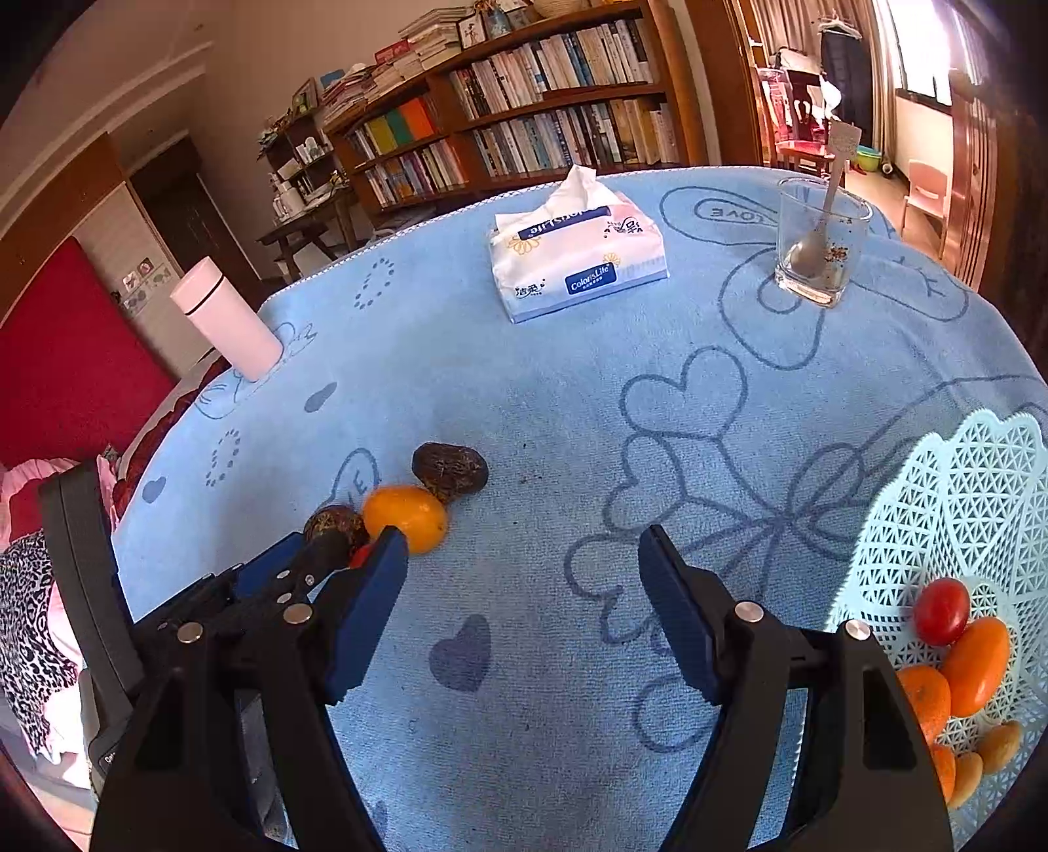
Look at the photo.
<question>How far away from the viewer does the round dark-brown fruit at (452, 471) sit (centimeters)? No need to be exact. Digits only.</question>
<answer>20</answer>
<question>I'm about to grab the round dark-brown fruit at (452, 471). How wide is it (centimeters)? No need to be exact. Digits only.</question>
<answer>4</answer>
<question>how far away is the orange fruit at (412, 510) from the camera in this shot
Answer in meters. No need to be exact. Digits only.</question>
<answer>0.19</answer>
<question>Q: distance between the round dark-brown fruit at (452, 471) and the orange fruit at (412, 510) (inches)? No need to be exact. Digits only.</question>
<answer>1</answer>
